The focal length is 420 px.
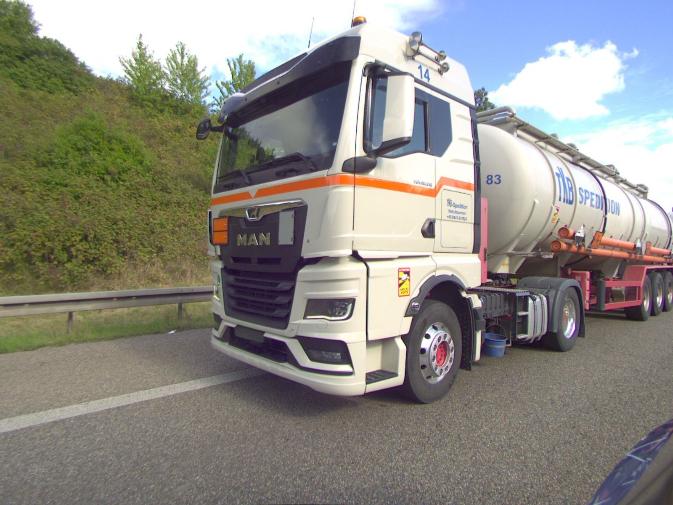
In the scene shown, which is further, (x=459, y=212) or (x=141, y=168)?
(x=141, y=168)

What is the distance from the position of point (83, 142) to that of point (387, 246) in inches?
492

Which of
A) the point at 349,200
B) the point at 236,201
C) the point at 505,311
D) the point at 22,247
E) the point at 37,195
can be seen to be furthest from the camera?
the point at 37,195

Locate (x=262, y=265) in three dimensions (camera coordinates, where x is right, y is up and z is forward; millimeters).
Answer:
(-732, -120, 4069)

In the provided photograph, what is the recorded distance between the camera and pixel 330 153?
11.2 ft

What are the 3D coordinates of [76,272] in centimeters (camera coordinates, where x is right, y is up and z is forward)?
(-650, -47, 999)

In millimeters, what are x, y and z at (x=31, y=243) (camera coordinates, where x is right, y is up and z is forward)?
(-7387, 210, 9571)

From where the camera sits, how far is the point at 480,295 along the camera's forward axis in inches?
204

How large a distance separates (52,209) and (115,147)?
3.61 m

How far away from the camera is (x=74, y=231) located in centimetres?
980

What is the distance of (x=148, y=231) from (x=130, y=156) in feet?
10.2

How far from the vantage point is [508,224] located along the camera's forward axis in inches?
247

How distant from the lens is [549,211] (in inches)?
262

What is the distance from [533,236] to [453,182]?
3090mm

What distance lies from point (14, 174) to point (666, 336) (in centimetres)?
1552

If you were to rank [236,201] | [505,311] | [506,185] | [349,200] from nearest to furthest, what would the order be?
1. [349,200]
2. [236,201]
3. [505,311]
4. [506,185]

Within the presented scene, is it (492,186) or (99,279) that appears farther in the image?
(99,279)

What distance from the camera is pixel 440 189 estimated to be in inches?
166

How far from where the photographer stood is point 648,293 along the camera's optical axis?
984cm

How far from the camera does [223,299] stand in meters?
4.80

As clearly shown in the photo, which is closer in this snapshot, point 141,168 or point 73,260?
point 73,260

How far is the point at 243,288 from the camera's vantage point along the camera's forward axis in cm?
444

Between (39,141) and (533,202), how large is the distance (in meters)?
13.1
